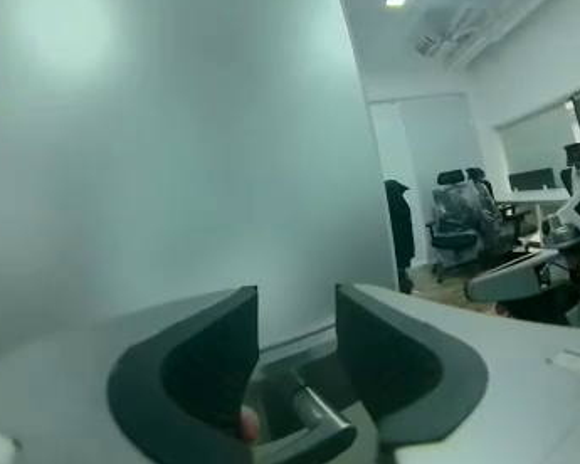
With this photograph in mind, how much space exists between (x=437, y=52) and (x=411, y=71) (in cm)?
54.7

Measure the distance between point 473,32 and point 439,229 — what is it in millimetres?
2666

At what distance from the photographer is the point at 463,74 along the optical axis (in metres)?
2.792

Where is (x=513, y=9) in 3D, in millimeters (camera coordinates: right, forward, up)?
(2566, 1490, 2291)

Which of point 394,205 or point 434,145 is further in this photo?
point 434,145

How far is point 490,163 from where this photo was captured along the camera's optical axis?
2.903 meters

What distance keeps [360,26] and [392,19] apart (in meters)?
0.503

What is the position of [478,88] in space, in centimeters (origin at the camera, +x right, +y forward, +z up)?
(286.8, 280.2, 199.0)

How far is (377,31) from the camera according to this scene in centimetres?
270.5

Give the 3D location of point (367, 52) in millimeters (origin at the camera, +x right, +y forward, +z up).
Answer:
(1098, 2824, 2447)

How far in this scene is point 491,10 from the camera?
1.731 m

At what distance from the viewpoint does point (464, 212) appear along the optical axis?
2.480 m

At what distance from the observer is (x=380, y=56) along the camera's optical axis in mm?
2825

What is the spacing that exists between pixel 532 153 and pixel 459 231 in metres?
1.577

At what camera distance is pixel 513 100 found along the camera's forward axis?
2365 millimetres

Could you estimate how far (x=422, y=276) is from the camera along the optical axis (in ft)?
8.951

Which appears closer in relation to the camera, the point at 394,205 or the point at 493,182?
the point at 394,205

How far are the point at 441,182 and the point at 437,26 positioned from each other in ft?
7.437

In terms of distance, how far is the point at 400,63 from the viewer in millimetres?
2825

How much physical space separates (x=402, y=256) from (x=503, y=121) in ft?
9.564
